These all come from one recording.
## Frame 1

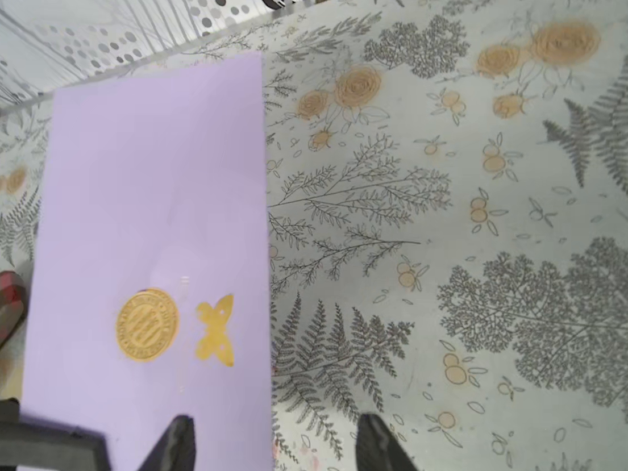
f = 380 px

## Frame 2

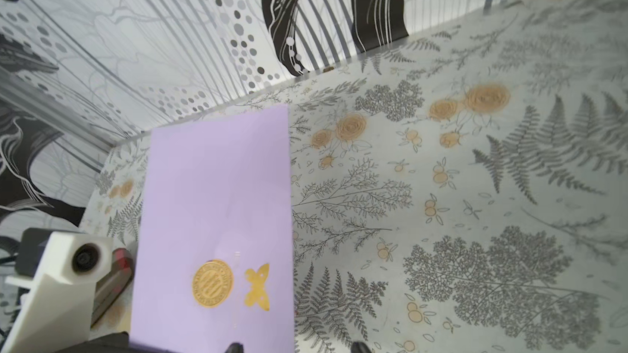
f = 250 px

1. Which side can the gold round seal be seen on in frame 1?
left
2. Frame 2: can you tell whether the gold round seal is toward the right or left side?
left
